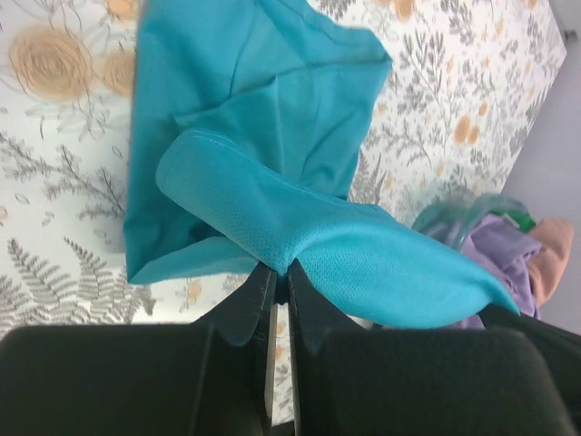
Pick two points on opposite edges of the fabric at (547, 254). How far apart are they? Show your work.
Actual span ~ 13.5 cm
Edge pixels: (541, 304), (553, 218)
Apparent span = sqrt((553 - 541)**2 + (304 - 218)**2) = 87 px
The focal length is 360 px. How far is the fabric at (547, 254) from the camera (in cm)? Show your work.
Depth = focal length * actual span / apparent span = 360 * 13.5 / 87 = 55.9 cm
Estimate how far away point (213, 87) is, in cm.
26.0
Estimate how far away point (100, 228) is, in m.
0.249
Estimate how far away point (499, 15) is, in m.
0.462
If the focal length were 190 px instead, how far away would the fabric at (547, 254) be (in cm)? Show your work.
Depth = focal length * actual span / apparent span = 190 * 13.5 / 87 = 29.5 cm
